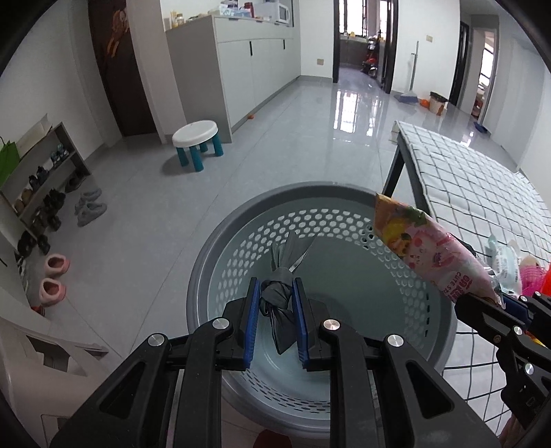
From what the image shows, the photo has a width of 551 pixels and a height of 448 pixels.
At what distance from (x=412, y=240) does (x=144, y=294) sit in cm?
80.9

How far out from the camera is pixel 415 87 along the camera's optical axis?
6.041 ft

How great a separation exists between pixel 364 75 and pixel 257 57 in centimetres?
306.3

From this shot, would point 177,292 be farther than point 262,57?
No

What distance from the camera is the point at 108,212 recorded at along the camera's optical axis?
934 millimetres

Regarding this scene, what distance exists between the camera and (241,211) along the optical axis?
22.2 centimetres

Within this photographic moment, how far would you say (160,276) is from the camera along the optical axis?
69.0 cm

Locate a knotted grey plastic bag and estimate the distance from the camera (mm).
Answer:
(281, 279), 115 mm

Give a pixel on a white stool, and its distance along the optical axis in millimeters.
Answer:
(196, 138), 925 millimeters

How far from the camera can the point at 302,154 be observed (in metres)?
1.130

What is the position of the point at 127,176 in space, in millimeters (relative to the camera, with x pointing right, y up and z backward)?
(-1006, 366, -1140)

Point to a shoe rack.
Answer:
(38,179)

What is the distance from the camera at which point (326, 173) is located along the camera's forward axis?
1024mm

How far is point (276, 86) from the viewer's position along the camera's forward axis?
1.720 m

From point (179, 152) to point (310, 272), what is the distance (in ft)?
3.507

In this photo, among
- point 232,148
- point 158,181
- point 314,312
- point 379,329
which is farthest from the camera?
point 232,148

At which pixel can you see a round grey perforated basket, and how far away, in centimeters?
(241, 220), 22.5 centimeters

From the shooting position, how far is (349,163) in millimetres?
1081

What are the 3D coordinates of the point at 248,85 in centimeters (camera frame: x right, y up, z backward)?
(-19.6, 102.1, -122.2)

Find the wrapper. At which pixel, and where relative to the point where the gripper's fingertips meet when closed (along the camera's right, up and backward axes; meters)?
(434, 251), offset (0.100, 0.021, 0.025)

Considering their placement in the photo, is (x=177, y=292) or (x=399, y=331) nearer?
(x=399, y=331)

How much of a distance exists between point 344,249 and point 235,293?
17.0 cm
